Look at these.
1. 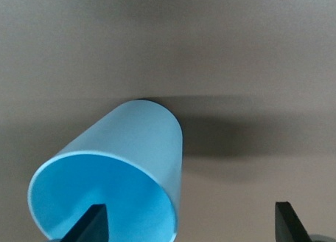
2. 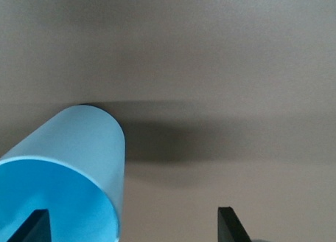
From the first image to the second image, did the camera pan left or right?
right
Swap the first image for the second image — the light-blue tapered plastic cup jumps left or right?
left
